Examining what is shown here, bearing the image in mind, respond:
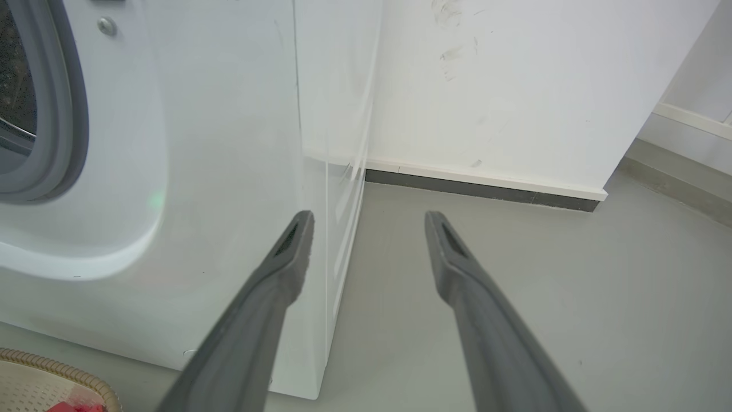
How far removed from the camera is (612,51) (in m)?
0.580

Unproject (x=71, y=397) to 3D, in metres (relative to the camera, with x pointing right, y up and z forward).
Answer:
(-0.341, -0.227, 0.302)

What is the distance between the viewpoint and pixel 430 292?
571 millimetres

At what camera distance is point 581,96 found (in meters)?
0.639

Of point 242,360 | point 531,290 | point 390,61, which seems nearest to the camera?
point 242,360

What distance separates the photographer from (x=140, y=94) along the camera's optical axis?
0.154 m

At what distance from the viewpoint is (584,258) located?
66.8 centimetres

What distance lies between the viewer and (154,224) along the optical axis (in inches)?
7.85

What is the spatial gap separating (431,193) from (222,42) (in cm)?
76.9

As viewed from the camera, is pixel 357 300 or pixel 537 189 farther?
pixel 537 189

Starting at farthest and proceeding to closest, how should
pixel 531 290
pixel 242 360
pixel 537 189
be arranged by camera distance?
pixel 537 189
pixel 531 290
pixel 242 360

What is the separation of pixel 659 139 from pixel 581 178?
27.54 inches

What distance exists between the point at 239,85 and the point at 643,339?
2.531 ft

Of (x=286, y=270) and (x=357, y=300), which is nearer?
(x=286, y=270)

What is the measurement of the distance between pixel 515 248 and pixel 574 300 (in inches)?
6.21

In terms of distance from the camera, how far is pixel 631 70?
59.4 cm

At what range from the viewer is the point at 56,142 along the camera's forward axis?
183mm

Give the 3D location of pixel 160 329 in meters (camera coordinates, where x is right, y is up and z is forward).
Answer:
(-0.229, -0.143, 0.310)

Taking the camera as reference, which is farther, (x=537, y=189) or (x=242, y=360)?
(x=537, y=189)

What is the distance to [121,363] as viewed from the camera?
0.411 metres

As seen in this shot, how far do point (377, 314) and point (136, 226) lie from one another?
413mm

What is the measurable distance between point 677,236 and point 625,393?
1.995 feet

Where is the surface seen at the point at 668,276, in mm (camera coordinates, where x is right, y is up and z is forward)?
(733, -176, 639)
